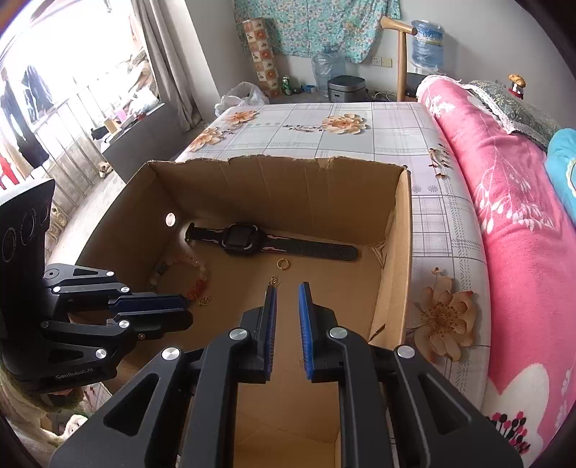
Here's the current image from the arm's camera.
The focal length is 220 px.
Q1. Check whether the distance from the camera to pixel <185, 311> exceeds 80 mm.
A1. yes

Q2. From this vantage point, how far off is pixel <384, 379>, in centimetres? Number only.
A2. 6.2

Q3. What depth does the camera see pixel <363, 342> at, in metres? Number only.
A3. 0.072

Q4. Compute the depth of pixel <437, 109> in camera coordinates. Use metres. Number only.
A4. 0.391

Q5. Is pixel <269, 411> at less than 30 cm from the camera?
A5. yes

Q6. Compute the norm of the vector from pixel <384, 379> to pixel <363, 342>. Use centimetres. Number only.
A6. 1.8

